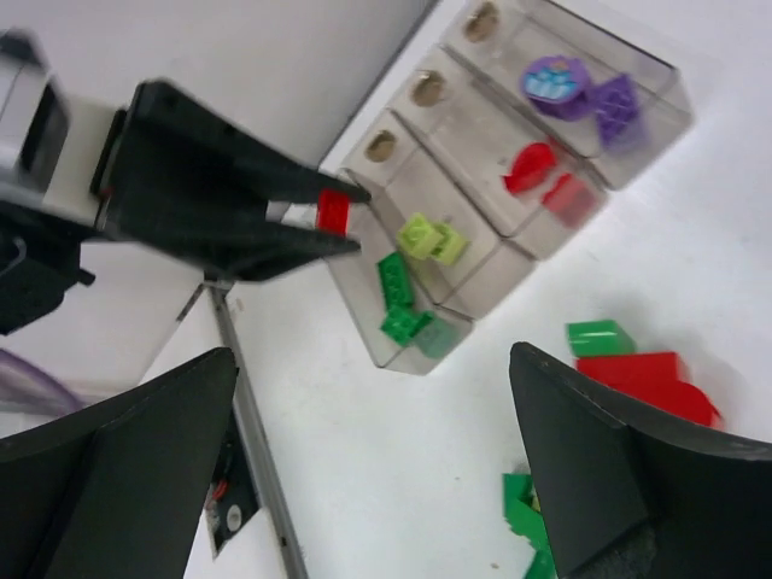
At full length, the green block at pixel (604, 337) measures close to 3.8 centimetres.
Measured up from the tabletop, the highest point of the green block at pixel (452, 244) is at 2.6 centimetres.
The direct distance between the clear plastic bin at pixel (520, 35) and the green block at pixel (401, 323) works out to 31.9 centimetres.
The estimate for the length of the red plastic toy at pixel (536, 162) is 5.0 centimetres.
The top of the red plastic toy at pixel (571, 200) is 4.9 centimetres above the tabletop.
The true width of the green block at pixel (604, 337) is 2.3 centimetres.
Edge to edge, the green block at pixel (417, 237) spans 3.6 centimetres.
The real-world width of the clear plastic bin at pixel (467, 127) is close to 8.9 centimetres.
